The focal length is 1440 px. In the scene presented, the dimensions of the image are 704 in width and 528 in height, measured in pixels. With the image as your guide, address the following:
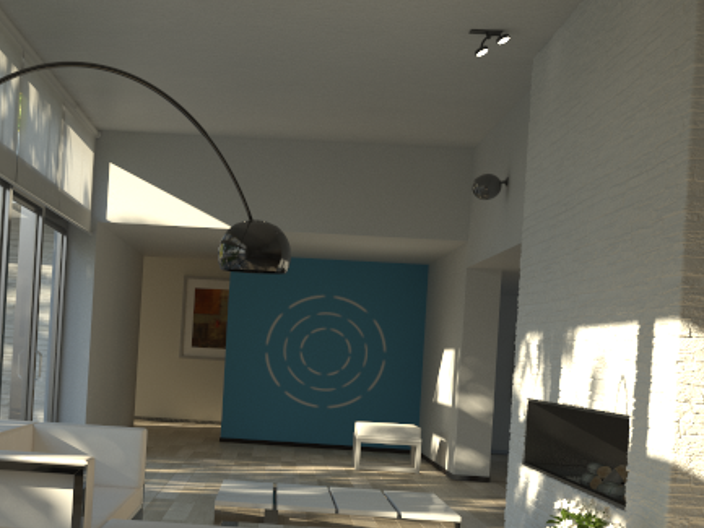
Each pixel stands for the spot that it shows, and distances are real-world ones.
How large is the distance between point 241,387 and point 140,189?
403 cm

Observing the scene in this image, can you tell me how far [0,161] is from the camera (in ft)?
29.3

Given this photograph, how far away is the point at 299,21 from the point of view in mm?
8759

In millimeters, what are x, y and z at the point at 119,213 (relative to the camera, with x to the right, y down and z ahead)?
(-2161, -476, 13341)

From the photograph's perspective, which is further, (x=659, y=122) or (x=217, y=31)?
(x=217, y=31)

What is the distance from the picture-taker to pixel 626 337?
651 cm

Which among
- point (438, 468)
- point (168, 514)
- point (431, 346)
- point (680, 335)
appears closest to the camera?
point (680, 335)

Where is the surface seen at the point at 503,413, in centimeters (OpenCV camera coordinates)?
(183, 184, 1794)

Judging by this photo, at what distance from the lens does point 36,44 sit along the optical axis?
380 inches

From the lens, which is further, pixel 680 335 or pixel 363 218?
pixel 363 218

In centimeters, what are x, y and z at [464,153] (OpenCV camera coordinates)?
(101, -100, 1354)

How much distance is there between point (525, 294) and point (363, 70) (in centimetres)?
205

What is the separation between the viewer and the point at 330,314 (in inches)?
663

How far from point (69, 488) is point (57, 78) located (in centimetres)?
655

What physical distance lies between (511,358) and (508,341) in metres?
0.20

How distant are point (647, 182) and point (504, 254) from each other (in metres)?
5.30

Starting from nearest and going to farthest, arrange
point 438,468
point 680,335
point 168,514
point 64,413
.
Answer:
point 680,335 < point 168,514 < point 64,413 < point 438,468

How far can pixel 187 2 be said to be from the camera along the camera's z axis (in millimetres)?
8360

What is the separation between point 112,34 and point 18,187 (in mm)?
1210

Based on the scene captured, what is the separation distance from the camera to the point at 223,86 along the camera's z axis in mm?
10946

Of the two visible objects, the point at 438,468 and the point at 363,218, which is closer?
the point at 363,218

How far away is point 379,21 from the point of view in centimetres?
870

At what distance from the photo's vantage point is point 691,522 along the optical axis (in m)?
5.69
